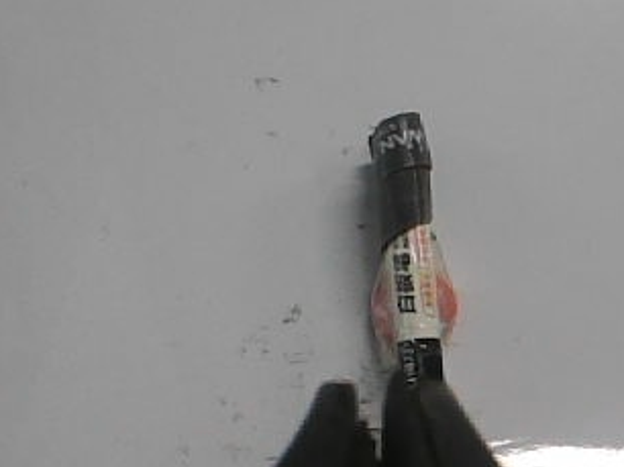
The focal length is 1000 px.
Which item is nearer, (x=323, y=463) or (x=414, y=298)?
(x=323, y=463)

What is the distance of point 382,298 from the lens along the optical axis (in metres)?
0.338

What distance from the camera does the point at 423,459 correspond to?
0.319 ft

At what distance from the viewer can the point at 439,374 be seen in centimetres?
32.0

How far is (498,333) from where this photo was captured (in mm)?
347

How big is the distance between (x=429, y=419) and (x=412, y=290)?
22.5 cm

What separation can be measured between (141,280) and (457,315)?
11.3cm

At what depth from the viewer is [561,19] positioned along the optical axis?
376 millimetres

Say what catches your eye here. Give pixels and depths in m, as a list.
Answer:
- marker [408,247]: 0.333 m

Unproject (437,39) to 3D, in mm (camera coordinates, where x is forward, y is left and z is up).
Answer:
(379, -48, 74)

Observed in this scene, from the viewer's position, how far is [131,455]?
1.137 feet

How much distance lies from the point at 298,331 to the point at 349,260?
3.1 centimetres

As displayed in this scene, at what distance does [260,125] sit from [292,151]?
0.64 inches

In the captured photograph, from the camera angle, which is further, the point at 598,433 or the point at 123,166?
the point at 123,166

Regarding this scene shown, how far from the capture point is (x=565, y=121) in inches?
14.37

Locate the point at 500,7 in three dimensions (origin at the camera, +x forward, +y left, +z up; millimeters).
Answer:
(380, -72, 87)

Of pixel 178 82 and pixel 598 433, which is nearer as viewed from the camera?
pixel 598 433

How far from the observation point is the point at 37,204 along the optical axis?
0.377 meters
